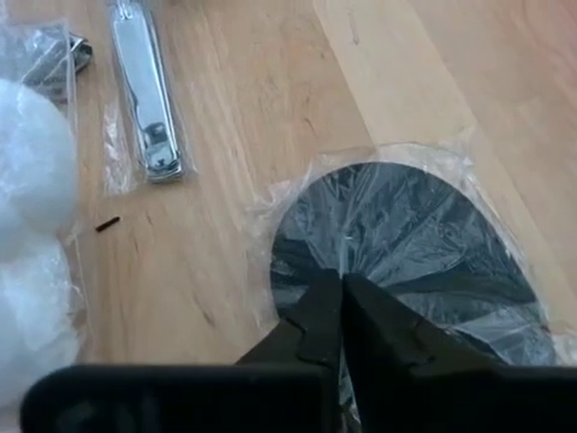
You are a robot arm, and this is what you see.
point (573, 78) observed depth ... 16.7 centimeters
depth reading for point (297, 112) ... 14.7 centimeters
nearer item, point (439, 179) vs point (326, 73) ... point (439, 179)
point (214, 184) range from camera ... 13.1 centimeters
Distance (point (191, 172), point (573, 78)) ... 17.0 centimeters
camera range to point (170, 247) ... 12.1 centimeters
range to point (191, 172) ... 13.2 centimeters
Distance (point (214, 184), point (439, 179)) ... 7.5 centimeters
